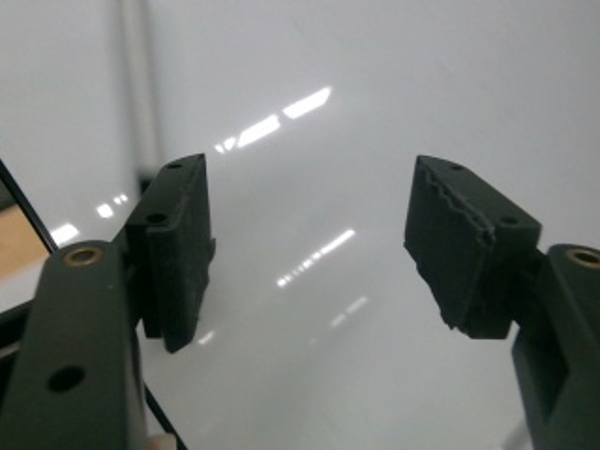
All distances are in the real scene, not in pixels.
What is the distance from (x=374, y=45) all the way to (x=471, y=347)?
160 millimetres

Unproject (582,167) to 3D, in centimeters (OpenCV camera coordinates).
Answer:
(17.7, -3.6, 26.1)

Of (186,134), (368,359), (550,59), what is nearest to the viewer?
(186,134)

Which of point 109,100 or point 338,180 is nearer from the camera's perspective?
point 109,100

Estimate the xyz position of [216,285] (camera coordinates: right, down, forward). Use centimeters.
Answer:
(-3.3, 2.4, 15.8)

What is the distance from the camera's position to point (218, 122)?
0.542 feet

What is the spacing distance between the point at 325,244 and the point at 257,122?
0.197 feet

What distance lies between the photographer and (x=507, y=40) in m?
0.24

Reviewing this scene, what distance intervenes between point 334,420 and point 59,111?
0.16 meters

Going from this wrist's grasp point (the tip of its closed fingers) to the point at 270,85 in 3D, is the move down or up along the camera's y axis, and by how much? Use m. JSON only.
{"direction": "up", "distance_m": 0.056}

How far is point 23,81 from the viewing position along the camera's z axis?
13.7 centimetres

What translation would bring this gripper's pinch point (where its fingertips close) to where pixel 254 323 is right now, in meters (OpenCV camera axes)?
(-0.019, 0.044, 0.055)

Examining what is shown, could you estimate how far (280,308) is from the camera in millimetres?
168

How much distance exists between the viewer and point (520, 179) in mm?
237

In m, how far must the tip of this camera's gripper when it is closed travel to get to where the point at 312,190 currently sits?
0.07

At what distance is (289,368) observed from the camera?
0.550ft

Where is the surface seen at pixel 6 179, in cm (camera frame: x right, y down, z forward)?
(-9.9, -1.5, 13.3)

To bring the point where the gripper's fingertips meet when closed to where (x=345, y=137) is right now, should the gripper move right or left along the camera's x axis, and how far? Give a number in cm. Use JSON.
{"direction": "right", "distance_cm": 2.0}

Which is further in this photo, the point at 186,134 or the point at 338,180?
the point at 338,180

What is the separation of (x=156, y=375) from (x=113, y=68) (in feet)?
0.38

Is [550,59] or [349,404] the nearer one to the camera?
[349,404]

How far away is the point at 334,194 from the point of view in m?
0.18

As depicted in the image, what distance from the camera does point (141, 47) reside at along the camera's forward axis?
6.11 inches

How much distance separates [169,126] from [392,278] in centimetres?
11.9

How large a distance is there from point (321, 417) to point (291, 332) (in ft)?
0.13

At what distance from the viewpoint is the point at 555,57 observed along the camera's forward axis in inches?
10.30

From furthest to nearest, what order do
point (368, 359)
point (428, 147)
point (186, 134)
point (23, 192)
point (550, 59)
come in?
point (550, 59) → point (428, 147) → point (368, 359) → point (186, 134) → point (23, 192)
